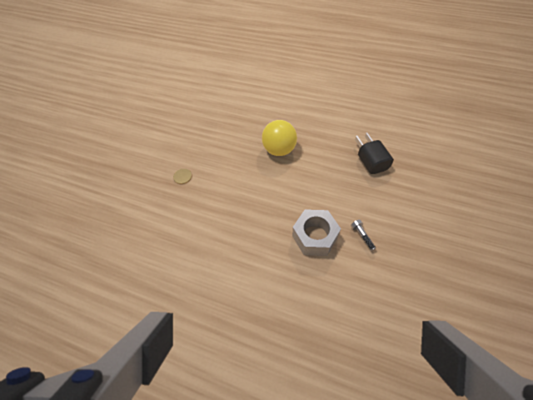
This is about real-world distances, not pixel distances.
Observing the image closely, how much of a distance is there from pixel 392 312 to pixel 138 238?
24.8cm

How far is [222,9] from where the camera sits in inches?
21.65

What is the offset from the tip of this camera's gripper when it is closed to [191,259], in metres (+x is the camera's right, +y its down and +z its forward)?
(-0.083, 0.008, 0.189)

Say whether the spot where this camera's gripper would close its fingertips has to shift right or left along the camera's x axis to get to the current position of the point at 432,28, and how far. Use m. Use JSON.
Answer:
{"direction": "right", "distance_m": 0.246}

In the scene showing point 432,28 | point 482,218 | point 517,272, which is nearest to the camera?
point 517,272

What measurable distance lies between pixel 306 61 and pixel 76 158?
0.33 m

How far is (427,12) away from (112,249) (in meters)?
0.58

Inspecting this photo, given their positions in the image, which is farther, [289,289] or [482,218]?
[482,218]

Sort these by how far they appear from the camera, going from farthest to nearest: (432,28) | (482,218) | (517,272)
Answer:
(432,28) → (482,218) → (517,272)

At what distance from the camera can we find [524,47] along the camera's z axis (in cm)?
45.8

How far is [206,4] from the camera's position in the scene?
1.846ft

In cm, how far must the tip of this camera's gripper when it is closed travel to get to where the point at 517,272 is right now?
27.4

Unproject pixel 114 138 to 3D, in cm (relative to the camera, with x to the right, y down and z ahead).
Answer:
(-19.0, -7.7, 39.6)

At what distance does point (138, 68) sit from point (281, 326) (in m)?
0.42

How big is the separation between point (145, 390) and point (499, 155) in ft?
1.39

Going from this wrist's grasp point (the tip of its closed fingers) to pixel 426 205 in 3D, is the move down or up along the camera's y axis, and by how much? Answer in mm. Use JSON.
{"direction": "up", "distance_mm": 43}

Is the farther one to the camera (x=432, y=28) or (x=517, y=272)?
(x=432, y=28)

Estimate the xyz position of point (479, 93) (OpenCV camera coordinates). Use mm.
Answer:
(275, -137, 411)

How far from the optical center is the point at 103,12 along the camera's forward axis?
22.08 inches

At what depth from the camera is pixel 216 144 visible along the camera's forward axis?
0.38 m

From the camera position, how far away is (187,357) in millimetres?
260

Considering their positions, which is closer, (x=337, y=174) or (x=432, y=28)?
(x=337, y=174)

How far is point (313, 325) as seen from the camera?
0.882 ft

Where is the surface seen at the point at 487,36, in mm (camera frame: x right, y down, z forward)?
(331, -244, 475)

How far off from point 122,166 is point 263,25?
329mm

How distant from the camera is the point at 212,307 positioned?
11.05 inches

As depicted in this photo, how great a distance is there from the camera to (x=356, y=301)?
278mm
